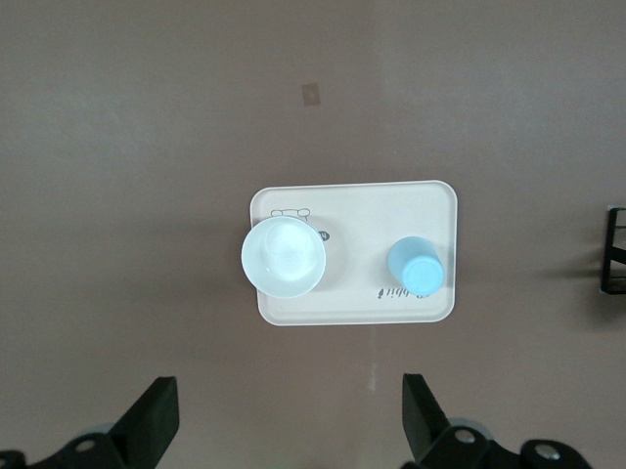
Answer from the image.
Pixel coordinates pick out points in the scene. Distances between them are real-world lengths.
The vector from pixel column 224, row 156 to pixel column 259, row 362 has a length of 34 centimetres.
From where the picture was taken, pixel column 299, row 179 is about 57 centimetres away.
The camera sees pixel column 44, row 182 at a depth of 59 centimetres.
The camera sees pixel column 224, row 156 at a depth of 57 centimetres.
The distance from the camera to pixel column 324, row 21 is 52 centimetres.
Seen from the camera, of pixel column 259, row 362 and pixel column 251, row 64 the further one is pixel column 259, row 362.
